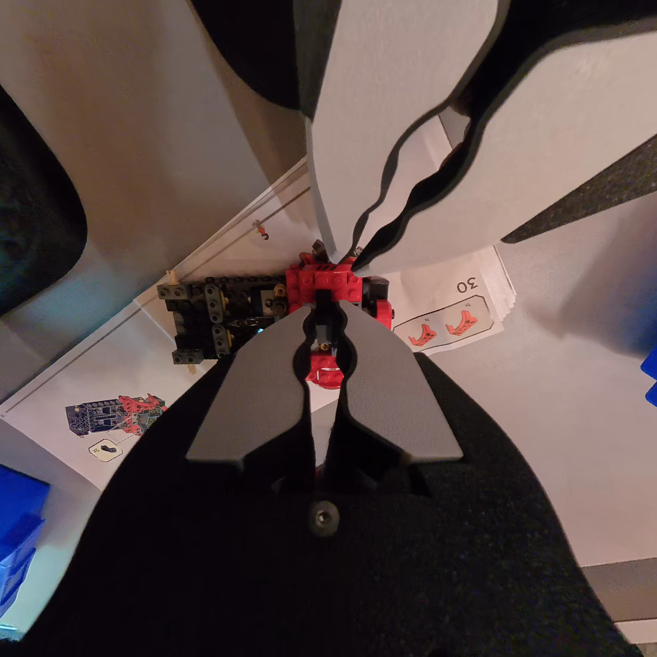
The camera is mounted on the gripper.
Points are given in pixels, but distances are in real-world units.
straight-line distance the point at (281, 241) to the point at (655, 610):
538 millimetres
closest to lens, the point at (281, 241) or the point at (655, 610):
The point at (281, 241)
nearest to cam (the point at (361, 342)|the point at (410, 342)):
The point at (361, 342)
